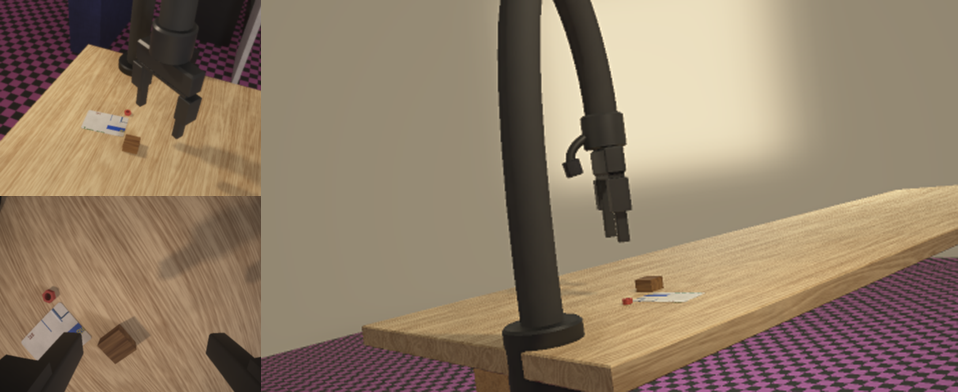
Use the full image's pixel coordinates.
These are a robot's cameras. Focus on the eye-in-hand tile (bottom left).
the spot at 122,281 z distance from camera (centimetres): 17.4
the nut at 45,296 depth from viewpoint (centimetres): 17.3
the spot at 170,220 depth from viewpoint (centimetres): 16.3
distance from camera to the spot at 64,233 (centimetres): 16.5
point-to-point distance the block at 117,344–the card at 52,330 (centimetres): 8.0
